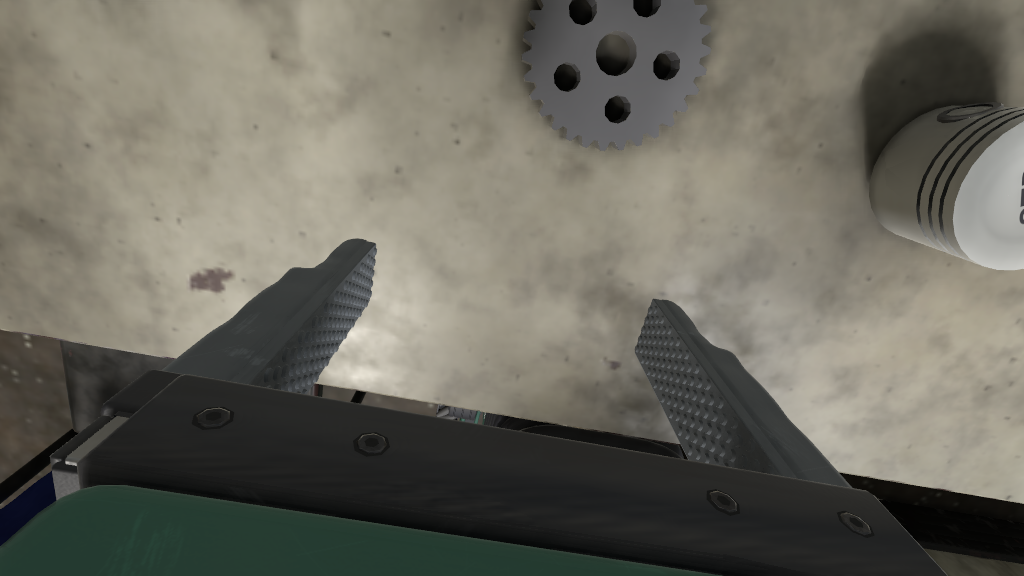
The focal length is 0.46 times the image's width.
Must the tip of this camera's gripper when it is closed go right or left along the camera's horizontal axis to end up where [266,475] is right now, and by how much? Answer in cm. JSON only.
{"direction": "left", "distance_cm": 2.9}

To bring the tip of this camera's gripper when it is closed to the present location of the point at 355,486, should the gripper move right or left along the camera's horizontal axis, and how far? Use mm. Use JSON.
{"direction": "left", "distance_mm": 19}

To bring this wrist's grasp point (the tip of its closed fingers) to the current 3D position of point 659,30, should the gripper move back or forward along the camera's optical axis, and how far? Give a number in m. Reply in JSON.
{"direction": "forward", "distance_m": 0.069}

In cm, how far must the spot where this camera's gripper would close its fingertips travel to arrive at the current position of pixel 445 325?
15.9

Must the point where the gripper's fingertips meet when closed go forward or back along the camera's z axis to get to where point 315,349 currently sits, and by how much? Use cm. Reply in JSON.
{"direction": "back", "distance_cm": 6.1}

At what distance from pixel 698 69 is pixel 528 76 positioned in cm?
9.1

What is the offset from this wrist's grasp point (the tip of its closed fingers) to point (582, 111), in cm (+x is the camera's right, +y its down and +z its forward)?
(3.9, -10.2, 8.4)

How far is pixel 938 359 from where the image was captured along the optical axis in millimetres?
348

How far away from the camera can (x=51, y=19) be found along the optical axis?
26.6 centimetres

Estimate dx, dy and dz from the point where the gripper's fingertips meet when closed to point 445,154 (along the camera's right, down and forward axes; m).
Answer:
(-0.040, -0.085, 0.108)

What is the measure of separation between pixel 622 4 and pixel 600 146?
0.071 metres

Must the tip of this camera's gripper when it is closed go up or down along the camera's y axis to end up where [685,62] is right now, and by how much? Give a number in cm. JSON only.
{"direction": "up", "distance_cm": 12.5}

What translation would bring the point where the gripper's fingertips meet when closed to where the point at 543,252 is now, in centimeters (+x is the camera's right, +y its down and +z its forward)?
(2.1, -2.7, 13.1)

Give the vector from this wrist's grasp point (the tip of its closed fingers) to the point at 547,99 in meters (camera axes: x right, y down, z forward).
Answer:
(0.020, -0.108, 0.082)

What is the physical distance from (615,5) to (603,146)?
0.070 metres

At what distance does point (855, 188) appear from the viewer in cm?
30.2

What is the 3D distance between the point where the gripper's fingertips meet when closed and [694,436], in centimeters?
8.1

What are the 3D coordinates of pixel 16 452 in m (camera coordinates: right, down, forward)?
(-1.488, 0.494, 1.466)

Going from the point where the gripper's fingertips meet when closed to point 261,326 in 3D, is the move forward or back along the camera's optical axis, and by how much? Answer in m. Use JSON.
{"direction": "back", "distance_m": 0.079}

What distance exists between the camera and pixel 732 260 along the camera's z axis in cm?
31.9
